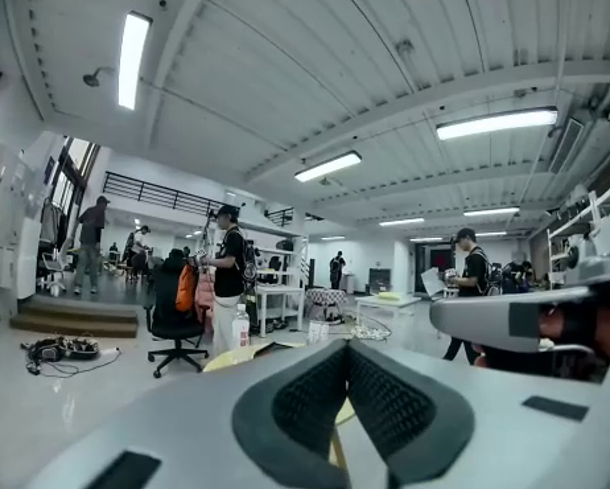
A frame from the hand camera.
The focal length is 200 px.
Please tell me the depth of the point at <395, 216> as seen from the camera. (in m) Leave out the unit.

5.116

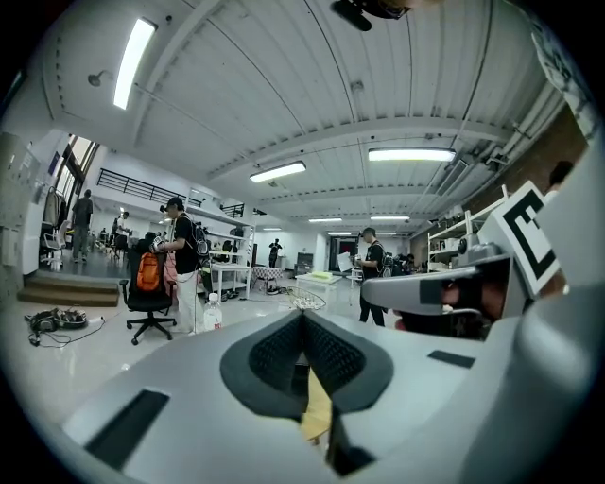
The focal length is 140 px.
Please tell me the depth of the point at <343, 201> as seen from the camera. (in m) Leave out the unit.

4.255

